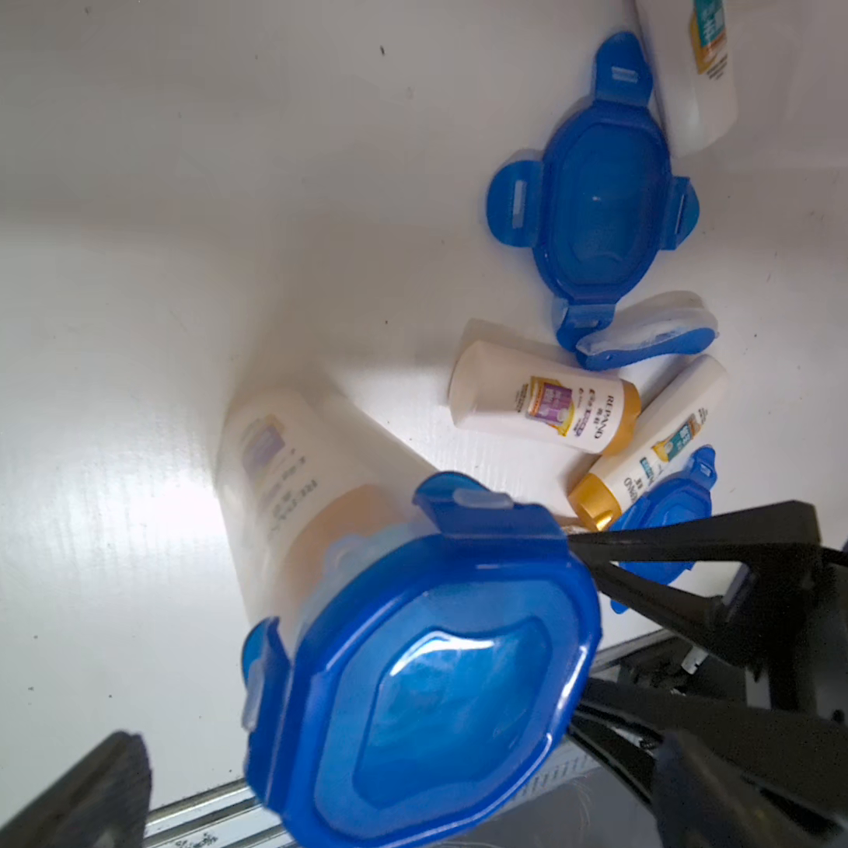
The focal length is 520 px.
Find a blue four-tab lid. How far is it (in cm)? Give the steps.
Location: (417, 707)
Opposite edges: (272, 809), (568, 552)
Span in pixels = √((568 − 272)² + (809 − 552)²) = 392 px
True span ≈ 7.9 cm
Distance = focal length × true span / span in pixels = 520 × 7.9 / 392 = 10.5 cm
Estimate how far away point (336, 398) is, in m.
0.23
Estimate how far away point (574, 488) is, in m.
0.32
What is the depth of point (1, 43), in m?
0.15
